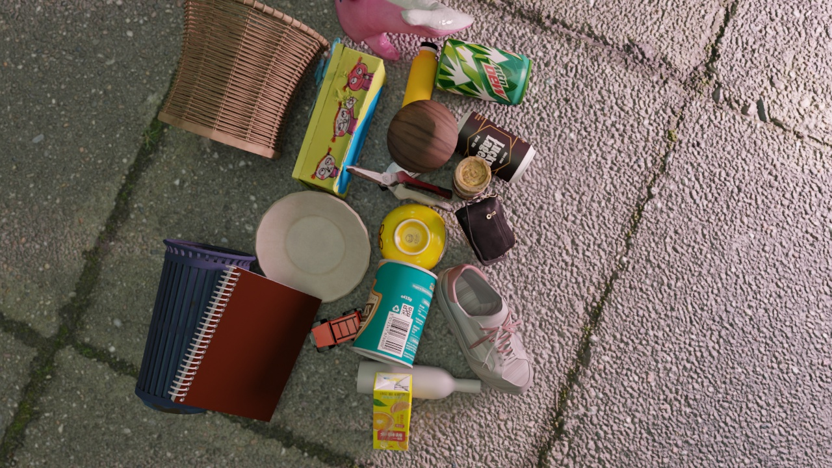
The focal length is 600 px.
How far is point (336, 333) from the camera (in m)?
0.946
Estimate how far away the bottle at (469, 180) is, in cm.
94.9
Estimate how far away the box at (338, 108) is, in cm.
95.2
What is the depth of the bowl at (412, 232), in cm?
96.6
